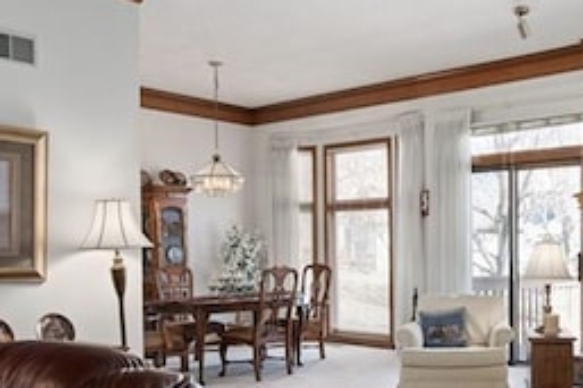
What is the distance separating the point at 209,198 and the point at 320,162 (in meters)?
1.34

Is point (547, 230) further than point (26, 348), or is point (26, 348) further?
point (547, 230)

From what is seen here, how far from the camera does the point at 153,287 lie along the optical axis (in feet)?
25.3

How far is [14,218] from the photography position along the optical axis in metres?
4.32

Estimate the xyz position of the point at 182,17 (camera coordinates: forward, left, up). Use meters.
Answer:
(5.66, 0.74, 1.29)

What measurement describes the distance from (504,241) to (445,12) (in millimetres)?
2572

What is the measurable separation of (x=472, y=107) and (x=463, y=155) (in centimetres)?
49

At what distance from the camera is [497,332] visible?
17.1 feet

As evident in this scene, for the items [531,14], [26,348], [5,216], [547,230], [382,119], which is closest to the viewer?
[26,348]

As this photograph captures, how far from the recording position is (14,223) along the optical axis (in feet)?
14.2

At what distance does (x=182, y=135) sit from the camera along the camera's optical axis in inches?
339

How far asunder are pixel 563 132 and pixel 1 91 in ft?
14.7

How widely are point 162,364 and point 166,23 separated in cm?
284

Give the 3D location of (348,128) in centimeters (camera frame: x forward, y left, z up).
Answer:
(825, -68, 74)

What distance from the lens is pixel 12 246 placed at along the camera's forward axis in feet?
14.1

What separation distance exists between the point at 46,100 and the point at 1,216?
2.29 feet

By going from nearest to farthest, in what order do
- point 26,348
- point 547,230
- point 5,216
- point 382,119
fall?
point 26,348 → point 5,216 → point 547,230 → point 382,119

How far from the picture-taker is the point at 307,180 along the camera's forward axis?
8856 mm

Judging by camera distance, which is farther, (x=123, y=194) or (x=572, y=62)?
(x=572, y=62)

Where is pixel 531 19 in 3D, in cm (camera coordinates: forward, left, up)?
(528, -183, 134)

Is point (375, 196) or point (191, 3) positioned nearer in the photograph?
point (191, 3)

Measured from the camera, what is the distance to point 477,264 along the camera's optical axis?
6953mm

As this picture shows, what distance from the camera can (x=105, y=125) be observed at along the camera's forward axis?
4.71m
